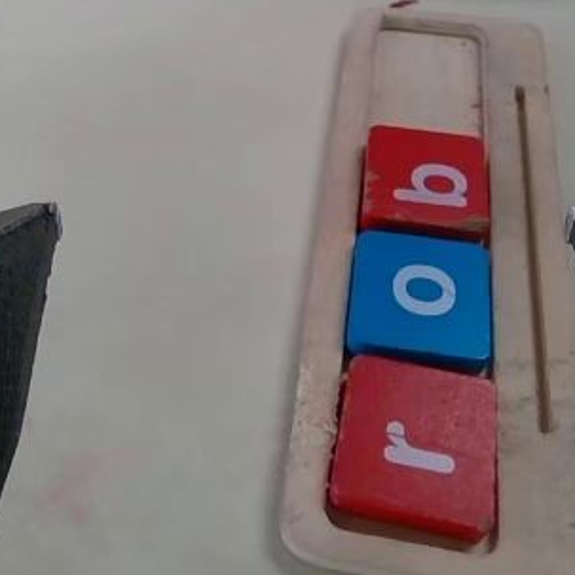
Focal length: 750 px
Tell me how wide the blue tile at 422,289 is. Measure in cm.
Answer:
about 3 centimeters
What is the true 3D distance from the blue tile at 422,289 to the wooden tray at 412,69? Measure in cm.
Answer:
about 8 centimeters
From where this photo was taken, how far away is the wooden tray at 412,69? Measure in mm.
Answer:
about 223 millimeters
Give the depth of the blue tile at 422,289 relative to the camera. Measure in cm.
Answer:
about 16 centimeters
